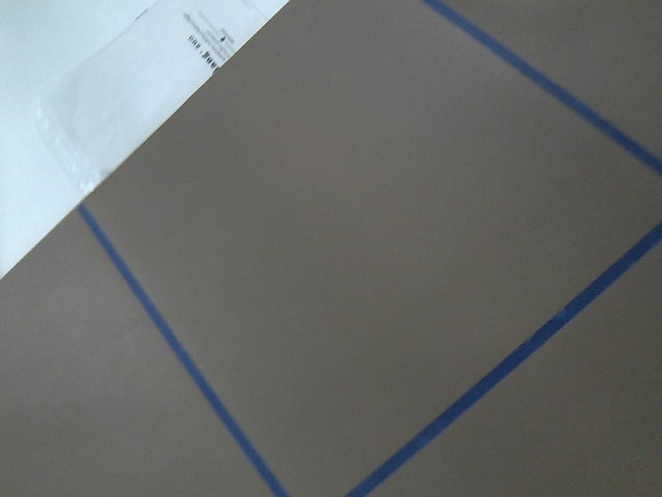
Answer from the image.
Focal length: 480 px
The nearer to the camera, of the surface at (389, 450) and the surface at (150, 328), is the surface at (389, 450).
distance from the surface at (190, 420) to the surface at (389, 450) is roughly 7.0 inches
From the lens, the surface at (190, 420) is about 16.8 inches away.
